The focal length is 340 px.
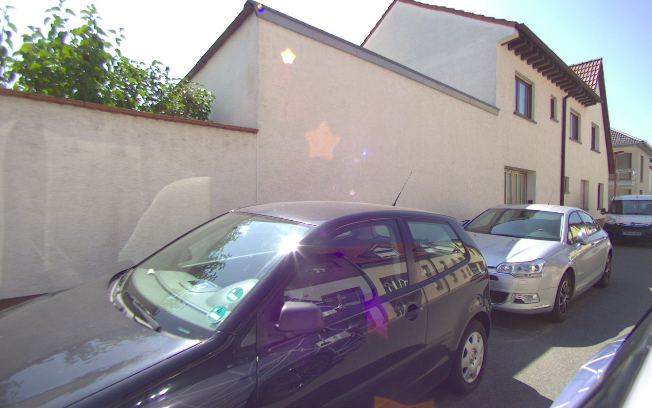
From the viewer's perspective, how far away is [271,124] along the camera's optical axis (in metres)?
4.66

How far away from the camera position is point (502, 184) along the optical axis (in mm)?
9589

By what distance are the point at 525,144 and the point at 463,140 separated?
162 inches

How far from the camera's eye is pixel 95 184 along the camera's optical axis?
3.33m

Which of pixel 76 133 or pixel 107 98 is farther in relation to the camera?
pixel 107 98

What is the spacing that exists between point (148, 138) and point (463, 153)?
6.87m

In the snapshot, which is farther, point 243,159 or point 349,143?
point 349,143

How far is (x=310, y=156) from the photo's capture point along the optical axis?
16.8ft

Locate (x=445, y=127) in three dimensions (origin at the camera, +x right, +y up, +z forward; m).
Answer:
(2.74, 1.55, 7.47)

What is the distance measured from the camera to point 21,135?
2.97 m

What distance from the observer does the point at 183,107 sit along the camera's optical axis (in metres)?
4.41

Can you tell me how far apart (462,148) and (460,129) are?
0.43 m

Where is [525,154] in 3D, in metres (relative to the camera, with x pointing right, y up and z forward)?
(6.46, 1.37, 10.69)

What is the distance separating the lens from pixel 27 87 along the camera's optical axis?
11.6 ft

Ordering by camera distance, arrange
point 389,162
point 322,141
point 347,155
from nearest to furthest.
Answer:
1. point 322,141
2. point 347,155
3. point 389,162

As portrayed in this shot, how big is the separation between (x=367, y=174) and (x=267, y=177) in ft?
6.64

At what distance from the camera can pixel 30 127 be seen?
301 cm

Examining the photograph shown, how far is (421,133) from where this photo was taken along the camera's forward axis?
22.7ft

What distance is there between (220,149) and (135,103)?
1.45 meters

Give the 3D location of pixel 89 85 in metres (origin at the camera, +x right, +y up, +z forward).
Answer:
(-2.34, 1.11, 3.40)

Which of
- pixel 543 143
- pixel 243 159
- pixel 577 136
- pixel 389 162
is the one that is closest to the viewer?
pixel 243 159

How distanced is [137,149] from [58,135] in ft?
2.18
